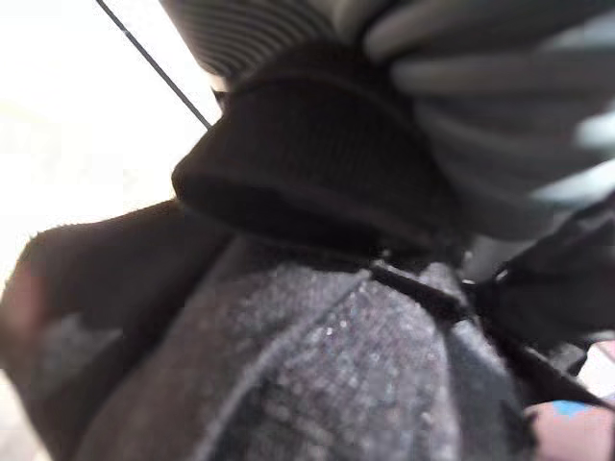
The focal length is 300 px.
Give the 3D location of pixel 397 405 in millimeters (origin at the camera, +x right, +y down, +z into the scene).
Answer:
(17, 32, 61)

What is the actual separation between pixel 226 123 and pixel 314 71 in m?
0.022

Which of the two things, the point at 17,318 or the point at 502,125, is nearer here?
the point at 502,125

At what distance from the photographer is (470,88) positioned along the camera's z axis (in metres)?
0.050

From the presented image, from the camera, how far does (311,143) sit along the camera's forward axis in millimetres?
68

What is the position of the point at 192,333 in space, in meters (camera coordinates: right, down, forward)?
(-0.027, 0.019, 0.066)

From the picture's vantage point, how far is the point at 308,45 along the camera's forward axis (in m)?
0.063

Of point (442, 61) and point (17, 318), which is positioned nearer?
point (442, 61)

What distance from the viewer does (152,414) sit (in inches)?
2.39

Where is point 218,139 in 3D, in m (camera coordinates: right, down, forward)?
(-0.021, -0.023, 0.065)

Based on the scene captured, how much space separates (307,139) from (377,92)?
1.7 centimetres

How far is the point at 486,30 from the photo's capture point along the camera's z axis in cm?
4.4

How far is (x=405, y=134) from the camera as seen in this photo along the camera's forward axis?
67mm

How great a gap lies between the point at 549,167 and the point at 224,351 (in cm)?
7.1

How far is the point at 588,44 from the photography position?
1.45 inches

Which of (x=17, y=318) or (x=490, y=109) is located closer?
(x=490, y=109)

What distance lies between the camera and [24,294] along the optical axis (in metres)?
0.073

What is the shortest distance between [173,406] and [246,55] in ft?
0.250

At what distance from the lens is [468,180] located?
6.4cm

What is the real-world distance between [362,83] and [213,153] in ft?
0.111
